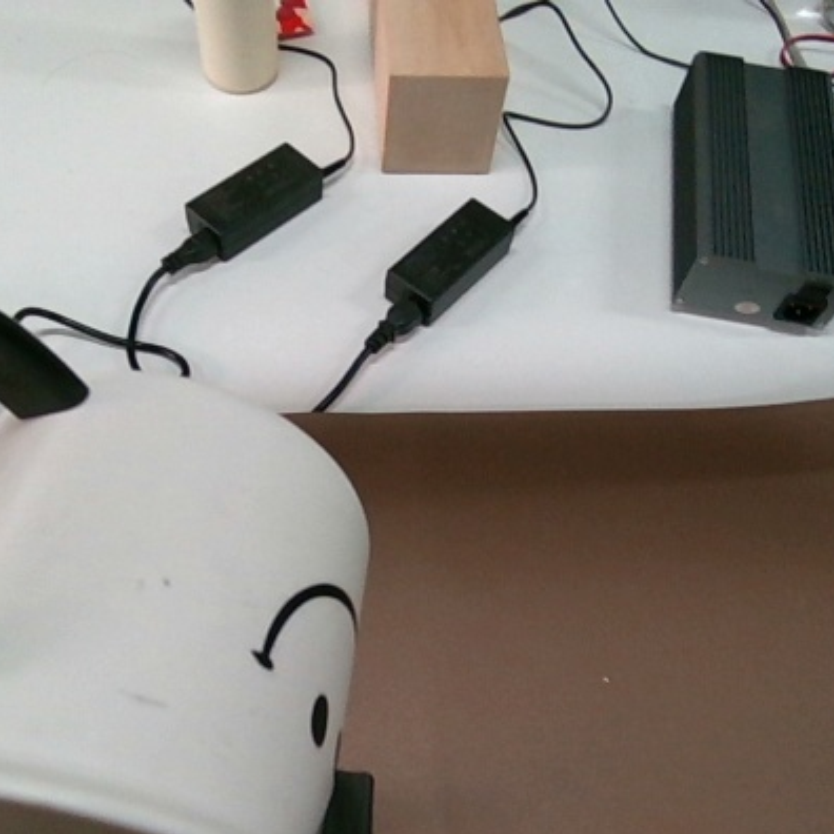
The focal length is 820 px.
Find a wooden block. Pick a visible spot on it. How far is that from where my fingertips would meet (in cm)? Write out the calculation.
Where the fingertips would meet: pixel (315, 823), depth ≈ 16.4 cm
Wooden block: pixel (441, 68), depth ≈ 61.9 cm
Forward = object depth - fingertip depth = 61.9 - 16.4 = 45.5 cm
Right of the fingertips ≈ 6.7 cm
Down from the fingertips ≈ -40.3 cm
Total distance = √(forward² + right² + down²) = √(45.5² + 6.7² + (-40.3)²) = 61.1 cm
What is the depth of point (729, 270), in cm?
60.4
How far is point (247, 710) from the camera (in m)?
0.116
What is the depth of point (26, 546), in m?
0.116
